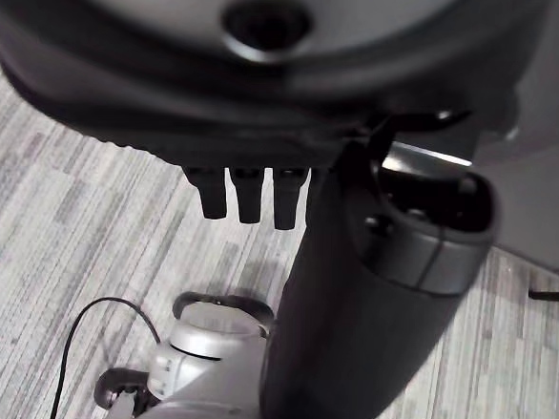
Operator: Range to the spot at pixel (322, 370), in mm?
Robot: The depth is 71 millimeters.
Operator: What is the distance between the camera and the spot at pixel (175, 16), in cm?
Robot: It's 4.2 centimeters away.
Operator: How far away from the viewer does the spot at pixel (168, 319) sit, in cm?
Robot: About 57.2 centimeters.
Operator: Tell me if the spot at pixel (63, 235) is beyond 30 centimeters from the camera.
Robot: Yep
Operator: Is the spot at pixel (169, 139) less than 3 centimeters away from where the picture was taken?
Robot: Nope
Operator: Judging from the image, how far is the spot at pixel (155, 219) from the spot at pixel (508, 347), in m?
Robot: Straight line: 0.975 meters.
